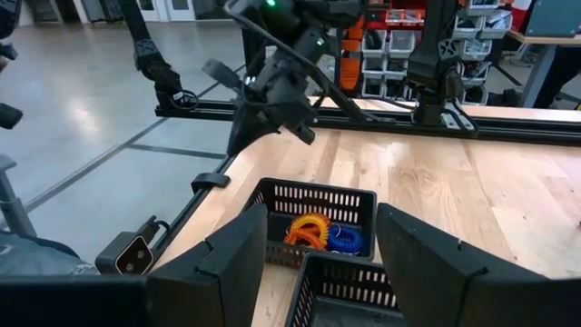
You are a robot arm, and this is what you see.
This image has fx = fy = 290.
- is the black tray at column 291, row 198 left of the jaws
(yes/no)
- yes
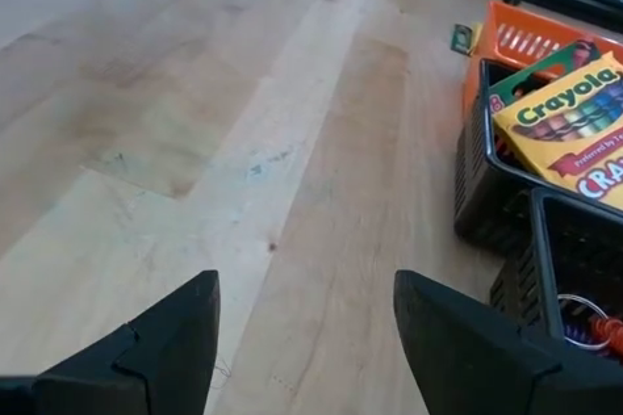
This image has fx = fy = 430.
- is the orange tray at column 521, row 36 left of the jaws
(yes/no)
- no
